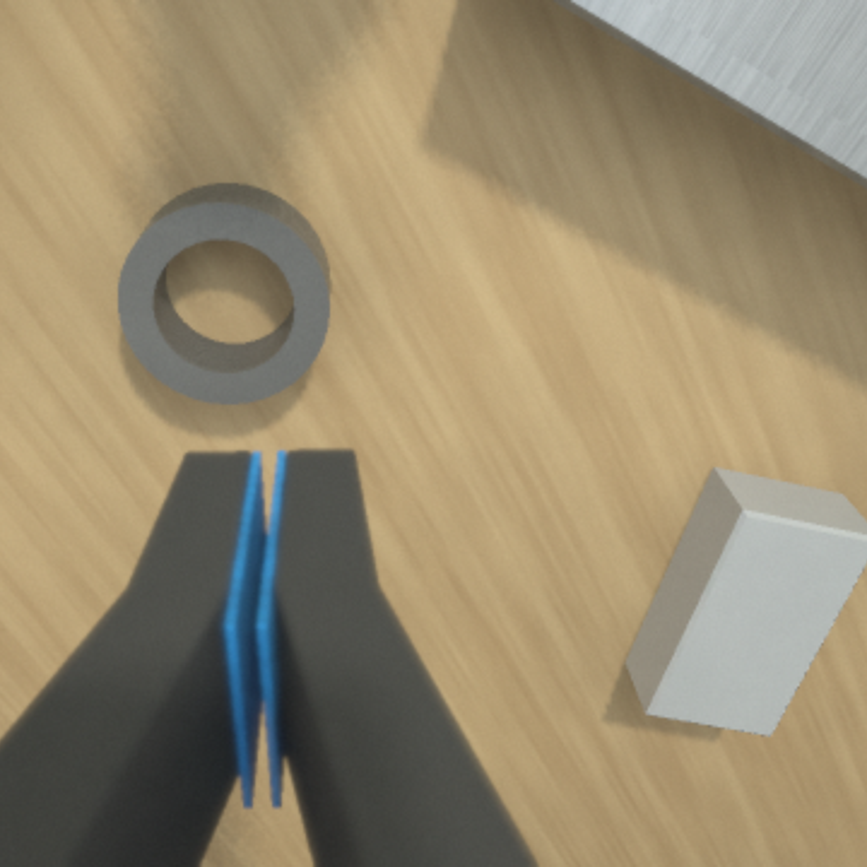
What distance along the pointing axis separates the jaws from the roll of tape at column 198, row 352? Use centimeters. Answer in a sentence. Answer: The forward offset of the roll of tape at column 198, row 352 from the gripper's fingertips along the gripper's axis is 12.2 centimeters.
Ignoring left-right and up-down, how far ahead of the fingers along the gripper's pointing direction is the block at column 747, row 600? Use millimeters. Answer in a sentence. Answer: The approach depth from the fingertips to the block at column 747, row 600 is about 107 millimeters.
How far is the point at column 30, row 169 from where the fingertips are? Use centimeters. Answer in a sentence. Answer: The distance from the fingertips to the point at column 30, row 169 is 14.9 centimeters.
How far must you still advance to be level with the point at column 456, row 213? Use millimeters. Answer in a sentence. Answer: Counting only the direction the gripper points, the point at column 456, row 213 is ahead of the jaw tips by 134 millimeters.
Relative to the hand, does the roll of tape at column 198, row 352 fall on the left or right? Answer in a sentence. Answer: To center on the roll of tape at column 198, row 352, the arm must translate left.
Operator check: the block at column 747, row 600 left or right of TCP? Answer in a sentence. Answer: To reach the block at column 747, row 600, the hand has to go right.
